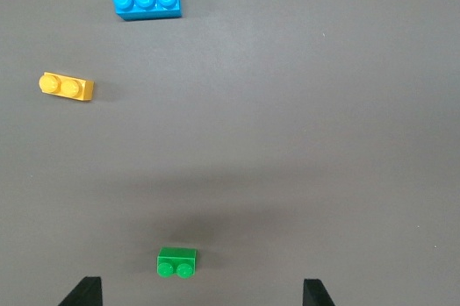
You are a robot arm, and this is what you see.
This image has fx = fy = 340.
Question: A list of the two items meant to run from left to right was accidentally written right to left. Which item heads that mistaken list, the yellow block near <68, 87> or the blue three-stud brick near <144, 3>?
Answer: the blue three-stud brick

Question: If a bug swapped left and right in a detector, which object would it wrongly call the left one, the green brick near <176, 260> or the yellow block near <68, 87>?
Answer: the green brick

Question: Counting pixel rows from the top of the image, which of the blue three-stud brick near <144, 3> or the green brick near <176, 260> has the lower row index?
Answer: the blue three-stud brick

